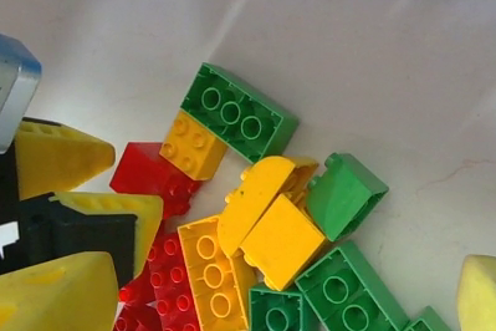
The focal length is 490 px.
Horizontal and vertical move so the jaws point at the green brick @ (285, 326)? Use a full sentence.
To face the green brick @ (285, 326) head-on, the hand should translate 0.00 metres to the left and 0.14 metres down.
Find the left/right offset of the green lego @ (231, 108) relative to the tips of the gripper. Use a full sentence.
The lateral move that lines the hand up with the green lego @ (231, 108) is 0.03 metres to the left.
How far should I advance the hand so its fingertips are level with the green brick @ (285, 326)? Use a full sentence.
In the pointing direction, the distance still to close between the jaws and the green brick @ (285, 326) is 0.10 metres.
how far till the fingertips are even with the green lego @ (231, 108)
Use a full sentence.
The remaining forward travel before the fingers are even with the green lego @ (231, 108) is 0.18 metres.
